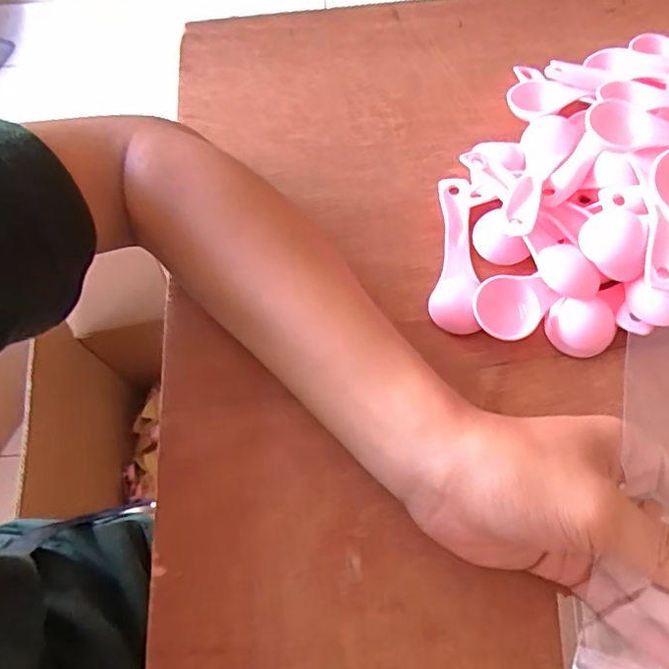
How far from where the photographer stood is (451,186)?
1.141ft

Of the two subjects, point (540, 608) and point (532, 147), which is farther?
point (532, 147)

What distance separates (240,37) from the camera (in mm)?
447

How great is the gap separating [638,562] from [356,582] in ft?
0.411

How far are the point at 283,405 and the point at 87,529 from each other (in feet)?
0.919

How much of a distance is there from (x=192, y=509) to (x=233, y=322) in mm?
93

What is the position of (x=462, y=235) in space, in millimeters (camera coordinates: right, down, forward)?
(79, -61, 328)

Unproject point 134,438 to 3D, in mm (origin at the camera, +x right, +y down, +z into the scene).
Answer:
(-412, 217, 1237)

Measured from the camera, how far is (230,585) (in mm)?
265

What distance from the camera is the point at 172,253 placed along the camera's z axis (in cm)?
29.9

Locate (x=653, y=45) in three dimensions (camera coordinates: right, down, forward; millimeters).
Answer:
(239, -217, 379)

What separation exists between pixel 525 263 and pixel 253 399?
17.2 centimetres

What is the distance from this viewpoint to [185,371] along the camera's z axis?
31.9 cm

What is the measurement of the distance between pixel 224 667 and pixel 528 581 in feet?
0.455

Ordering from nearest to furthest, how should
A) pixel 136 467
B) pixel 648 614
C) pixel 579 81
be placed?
pixel 648 614
pixel 579 81
pixel 136 467

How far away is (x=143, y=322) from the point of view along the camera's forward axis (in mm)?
1041

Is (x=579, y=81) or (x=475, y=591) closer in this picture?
(x=475, y=591)

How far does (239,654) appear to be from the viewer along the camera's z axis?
0.829 feet

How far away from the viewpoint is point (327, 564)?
0.264 m

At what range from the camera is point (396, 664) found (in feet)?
0.798

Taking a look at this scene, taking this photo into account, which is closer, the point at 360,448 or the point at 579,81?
the point at 360,448

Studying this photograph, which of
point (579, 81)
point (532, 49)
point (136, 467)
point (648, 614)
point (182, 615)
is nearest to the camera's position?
point (648, 614)

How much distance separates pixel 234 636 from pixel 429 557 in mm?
93
